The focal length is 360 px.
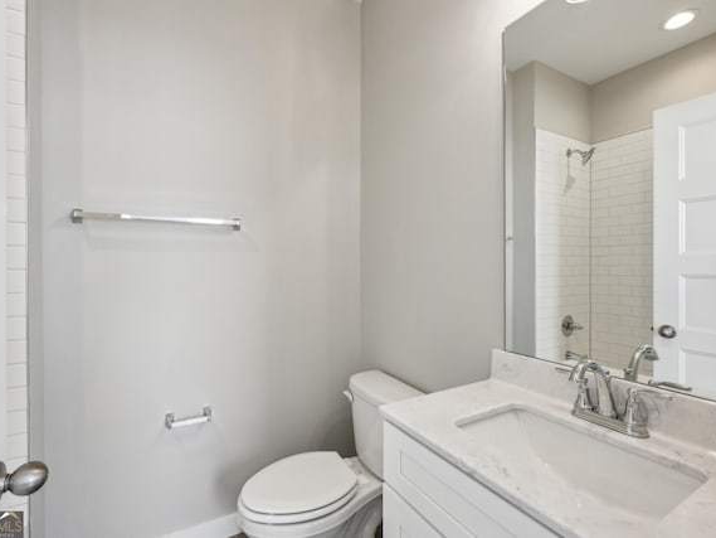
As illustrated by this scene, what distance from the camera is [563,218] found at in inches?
41.5

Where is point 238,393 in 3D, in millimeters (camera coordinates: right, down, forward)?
(-525, 544, 1557)

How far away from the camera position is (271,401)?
1637 millimetres

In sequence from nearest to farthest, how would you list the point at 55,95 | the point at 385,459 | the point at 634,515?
the point at 634,515 → the point at 385,459 → the point at 55,95

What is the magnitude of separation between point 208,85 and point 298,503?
162 cm

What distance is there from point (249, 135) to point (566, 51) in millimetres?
1199

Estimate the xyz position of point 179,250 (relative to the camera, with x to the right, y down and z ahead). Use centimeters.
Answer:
(-73, -8, 144)

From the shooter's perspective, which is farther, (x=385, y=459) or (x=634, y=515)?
(x=385, y=459)

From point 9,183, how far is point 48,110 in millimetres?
457

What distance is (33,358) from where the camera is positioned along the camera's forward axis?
1081mm

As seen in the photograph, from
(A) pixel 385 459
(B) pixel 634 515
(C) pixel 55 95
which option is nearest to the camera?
(B) pixel 634 515

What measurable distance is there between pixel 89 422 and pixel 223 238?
834 millimetres

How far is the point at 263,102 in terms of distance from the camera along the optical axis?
5.28 ft

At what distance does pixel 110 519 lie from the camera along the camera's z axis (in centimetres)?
131

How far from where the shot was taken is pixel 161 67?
1.39 m

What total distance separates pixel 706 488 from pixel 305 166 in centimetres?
162

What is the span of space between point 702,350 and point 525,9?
1.03 metres

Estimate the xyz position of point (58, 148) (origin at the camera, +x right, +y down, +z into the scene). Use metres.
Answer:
(-1.05, -0.42, 1.23)

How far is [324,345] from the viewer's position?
1.77 meters

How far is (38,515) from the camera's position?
3.74 feet

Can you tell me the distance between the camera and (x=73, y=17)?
4.08 feet

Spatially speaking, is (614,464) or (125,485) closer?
(614,464)

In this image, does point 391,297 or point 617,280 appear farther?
point 391,297
